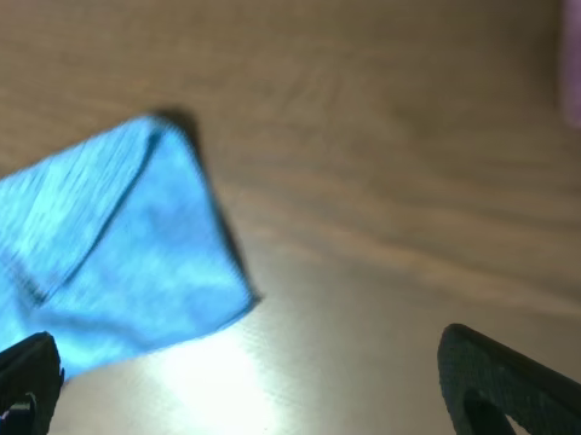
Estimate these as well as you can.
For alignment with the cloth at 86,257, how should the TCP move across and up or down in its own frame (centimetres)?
left 10.7, down 6.7

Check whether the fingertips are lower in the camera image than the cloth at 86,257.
yes

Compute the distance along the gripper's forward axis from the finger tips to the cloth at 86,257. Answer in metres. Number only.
0.161

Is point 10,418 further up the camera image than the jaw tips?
no

